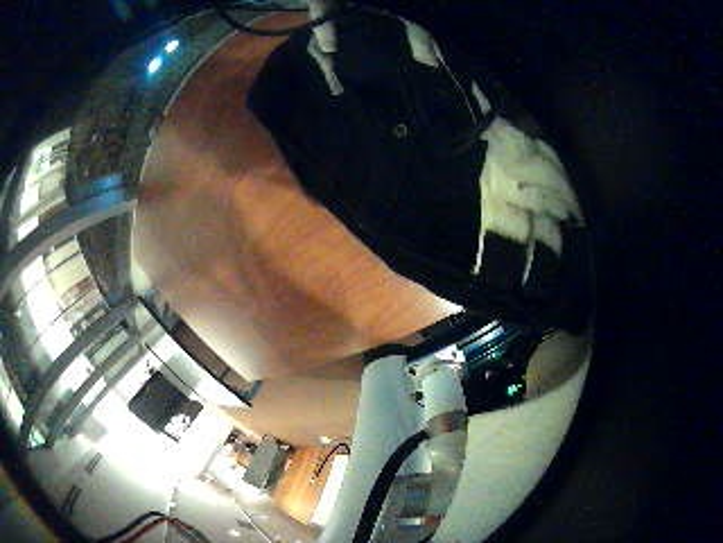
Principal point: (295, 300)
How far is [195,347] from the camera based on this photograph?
223.2 centimetres

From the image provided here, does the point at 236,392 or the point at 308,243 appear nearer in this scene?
the point at 308,243

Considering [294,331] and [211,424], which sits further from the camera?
[211,424]

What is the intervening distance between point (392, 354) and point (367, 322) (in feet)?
3.609

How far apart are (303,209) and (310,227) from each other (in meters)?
0.025

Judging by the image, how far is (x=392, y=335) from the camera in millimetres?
254

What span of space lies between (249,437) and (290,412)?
5129mm

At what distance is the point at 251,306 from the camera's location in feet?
1.093

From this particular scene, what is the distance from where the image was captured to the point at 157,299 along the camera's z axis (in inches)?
53.51

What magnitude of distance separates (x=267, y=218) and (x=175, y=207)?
218 millimetres

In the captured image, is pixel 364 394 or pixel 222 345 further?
pixel 364 394

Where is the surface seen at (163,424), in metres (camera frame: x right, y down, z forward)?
(-3.357, 3.176, 2.989)

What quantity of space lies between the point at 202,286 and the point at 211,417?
262.90 inches

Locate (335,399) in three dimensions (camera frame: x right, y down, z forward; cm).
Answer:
(50.9, 121.4, 187.6)

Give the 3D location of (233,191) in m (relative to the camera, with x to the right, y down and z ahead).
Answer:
(-0.090, -0.164, 0.217)

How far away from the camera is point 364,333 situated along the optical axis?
0.894 ft

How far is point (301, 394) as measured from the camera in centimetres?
208.1

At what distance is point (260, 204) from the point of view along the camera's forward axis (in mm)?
217

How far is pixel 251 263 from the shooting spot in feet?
0.910

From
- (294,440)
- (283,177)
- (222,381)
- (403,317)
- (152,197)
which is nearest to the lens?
(283,177)

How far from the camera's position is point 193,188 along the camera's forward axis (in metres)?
0.234

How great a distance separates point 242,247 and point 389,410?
107.5 centimetres

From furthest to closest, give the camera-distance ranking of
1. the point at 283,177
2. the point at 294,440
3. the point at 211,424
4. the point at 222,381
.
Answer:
the point at 211,424 → the point at 294,440 → the point at 222,381 → the point at 283,177
